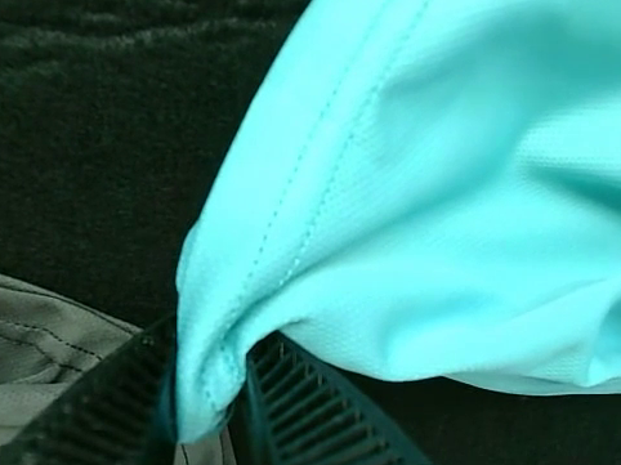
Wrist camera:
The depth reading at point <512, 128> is 0.15 meters.
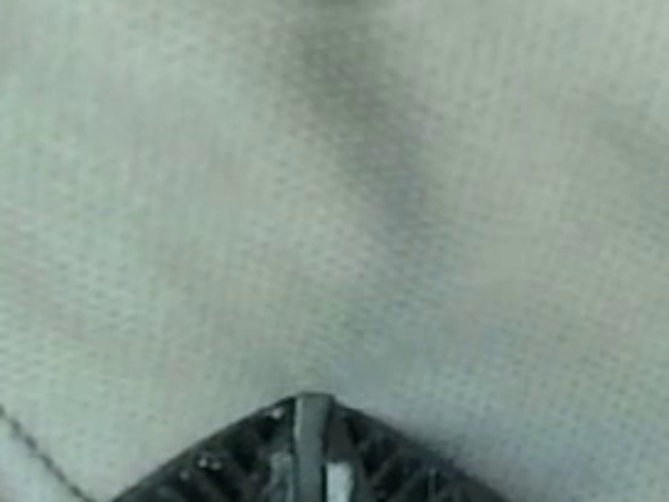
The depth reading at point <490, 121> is 0.12 meters.
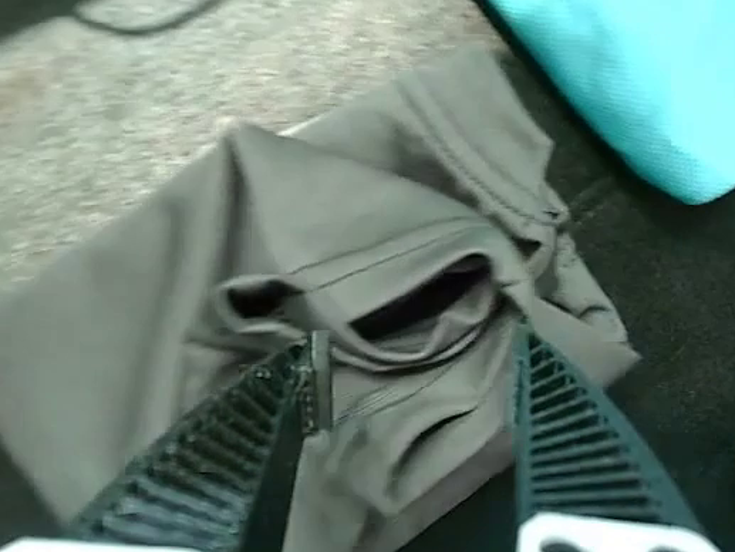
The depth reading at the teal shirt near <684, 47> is 0.18 meters.
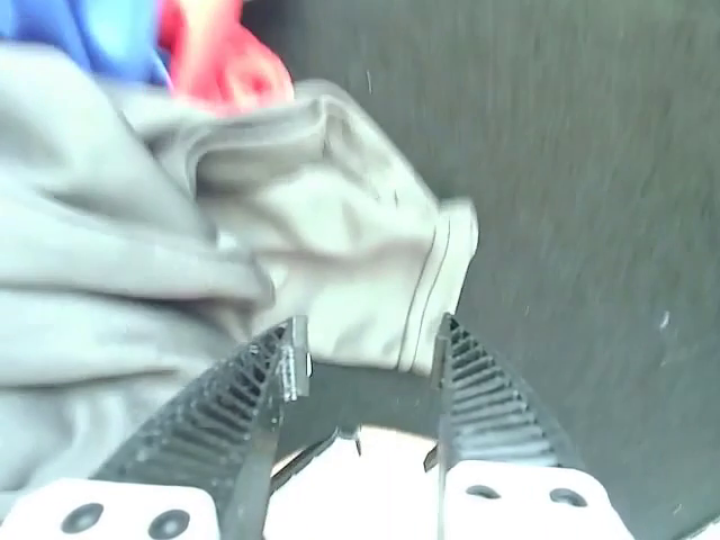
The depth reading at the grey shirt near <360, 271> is 0.20 meters.
